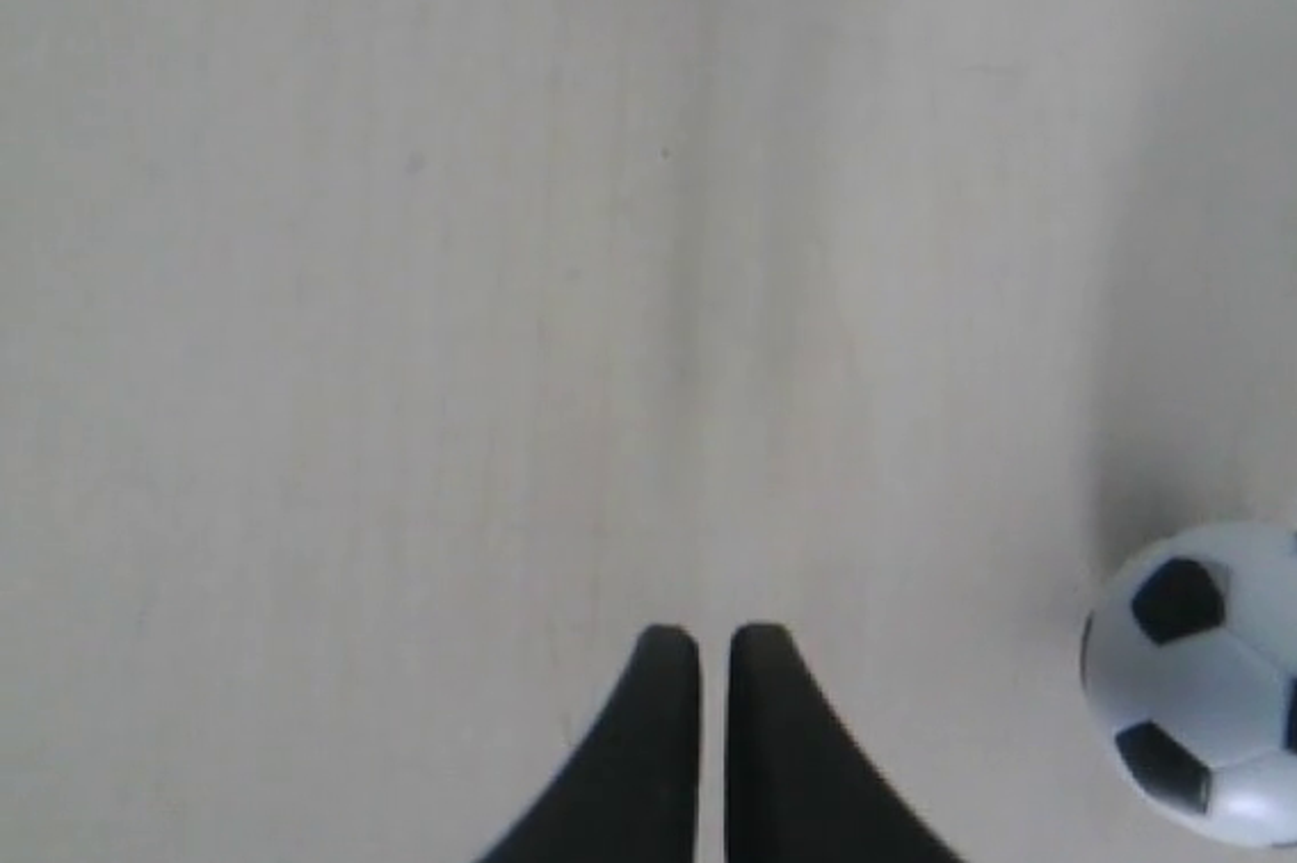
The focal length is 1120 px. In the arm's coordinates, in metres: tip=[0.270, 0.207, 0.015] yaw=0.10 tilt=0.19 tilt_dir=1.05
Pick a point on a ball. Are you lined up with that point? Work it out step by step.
Ball: pixel (1257, 672)
Where the gripper would land: (702, 630)
Gap right in the image: about 0.052 m
Gap up in the image: about 0.009 m, after correcting for the viewing angle (in raw pixels, the point is below the landing spot)
Image right, in the arm's axes = (cos(yaw), sin(yaw)) = (cos(0.10), sin(0.10)) = (0.995, 0.100)
Image up, in the arm's axes = (-sin(yaw), cos(yaw)) = (-0.100, 0.995)
Move = gap right * image right + gap up * image up = 0.052 * (0.995, 0.100) + 0.009 * (-0.100, 0.995) = (0.051, 0.014) m
New position = tip + move = (0.270, 0.207) + (0.051, 0.014) = (0.321, 0.221) m
Length of the move = sqrt(0.051^2 + 0.014^2) = 0.053 m
Lined up (within 0.02 m)? 0.053 >= 0.02, so no
